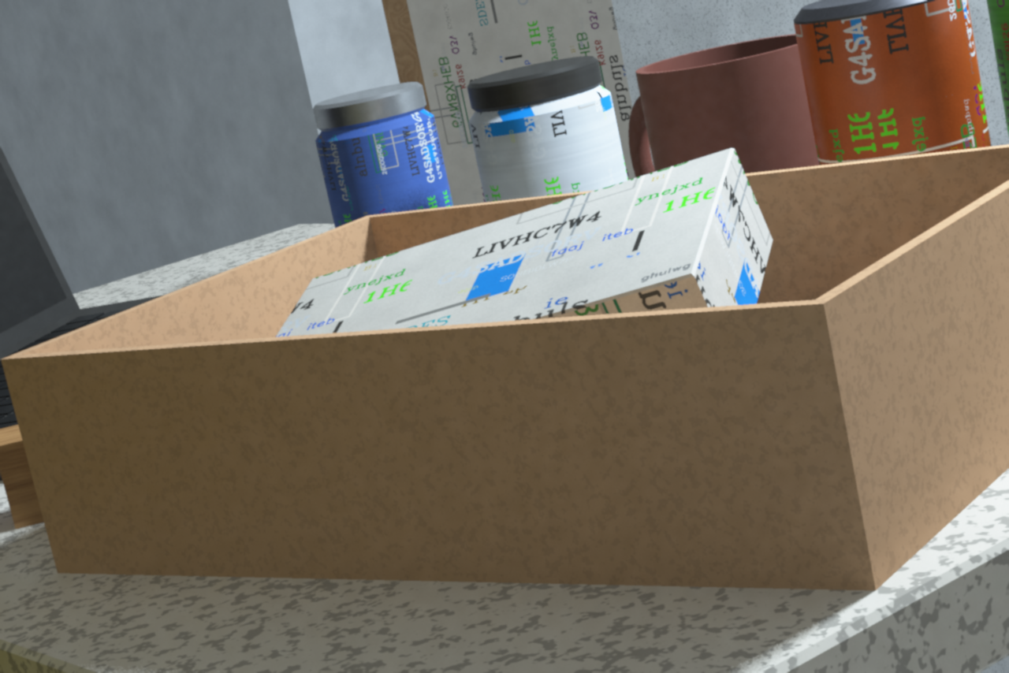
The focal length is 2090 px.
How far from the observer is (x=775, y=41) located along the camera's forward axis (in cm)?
95.4

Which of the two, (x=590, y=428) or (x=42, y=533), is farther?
(x=42, y=533)

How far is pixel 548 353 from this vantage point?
560 mm

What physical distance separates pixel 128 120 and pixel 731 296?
5.310 ft

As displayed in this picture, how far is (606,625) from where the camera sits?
54.0cm

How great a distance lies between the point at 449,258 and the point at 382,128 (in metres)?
0.473

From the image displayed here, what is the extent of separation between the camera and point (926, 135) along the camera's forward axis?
78.0 centimetres

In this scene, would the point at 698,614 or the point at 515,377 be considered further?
the point at 515,377

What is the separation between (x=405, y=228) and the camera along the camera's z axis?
827 millimetres

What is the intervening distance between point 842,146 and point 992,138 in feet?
2.046

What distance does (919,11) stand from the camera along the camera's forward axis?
77.2cm

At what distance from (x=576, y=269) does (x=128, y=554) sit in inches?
6.88

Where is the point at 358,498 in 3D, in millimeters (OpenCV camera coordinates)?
(-43, 48, 614)

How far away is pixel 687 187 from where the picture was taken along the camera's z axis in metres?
0.657

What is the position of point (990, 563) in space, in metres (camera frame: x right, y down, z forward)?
(0.124, 0.058, 0.535)

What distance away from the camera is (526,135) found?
1.058 meters

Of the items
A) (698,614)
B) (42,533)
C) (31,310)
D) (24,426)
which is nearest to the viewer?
(698,614)
